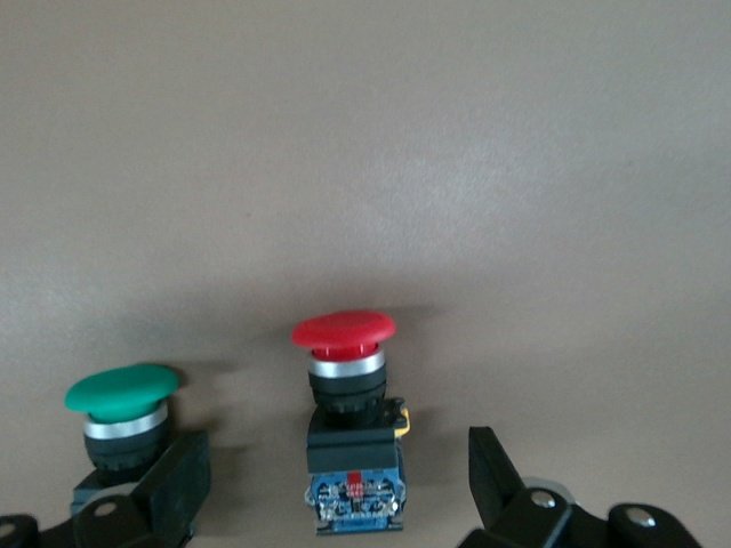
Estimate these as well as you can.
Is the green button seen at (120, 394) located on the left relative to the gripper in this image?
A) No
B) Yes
B)
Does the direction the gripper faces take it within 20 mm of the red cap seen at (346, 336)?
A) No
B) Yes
A)
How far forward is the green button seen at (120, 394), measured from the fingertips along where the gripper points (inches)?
0.2 in
